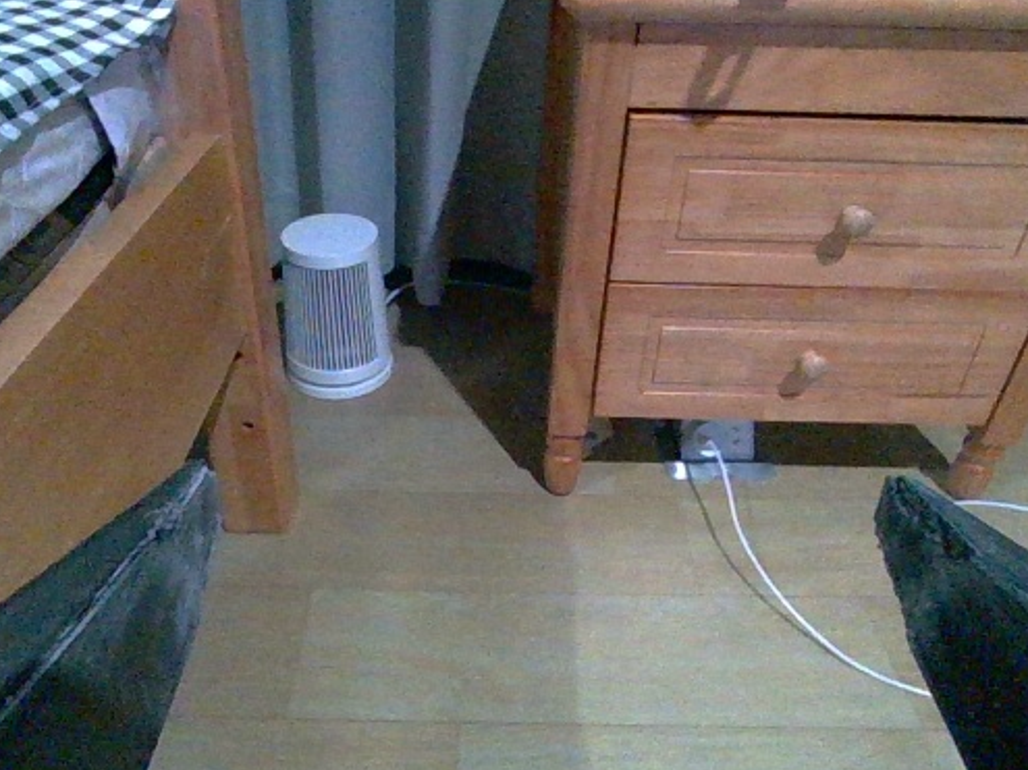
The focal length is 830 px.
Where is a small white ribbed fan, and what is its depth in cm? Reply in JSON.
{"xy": [337, 343], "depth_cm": 94.0}
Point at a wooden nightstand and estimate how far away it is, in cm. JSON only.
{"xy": [840, 198], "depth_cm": 67.5}
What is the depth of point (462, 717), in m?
0.652
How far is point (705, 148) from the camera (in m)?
0.656
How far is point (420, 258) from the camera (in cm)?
107.0
